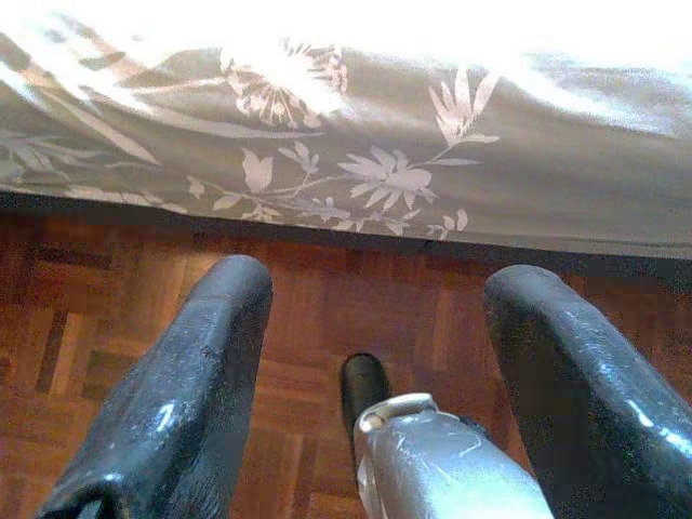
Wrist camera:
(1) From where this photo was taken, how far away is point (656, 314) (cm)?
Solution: around 68.2 cm
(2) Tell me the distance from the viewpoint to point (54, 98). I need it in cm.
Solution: around 32.0 cm
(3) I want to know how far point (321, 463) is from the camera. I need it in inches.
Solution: around 25.8 in
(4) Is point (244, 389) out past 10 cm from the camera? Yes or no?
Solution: no
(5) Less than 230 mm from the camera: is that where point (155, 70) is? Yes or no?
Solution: no
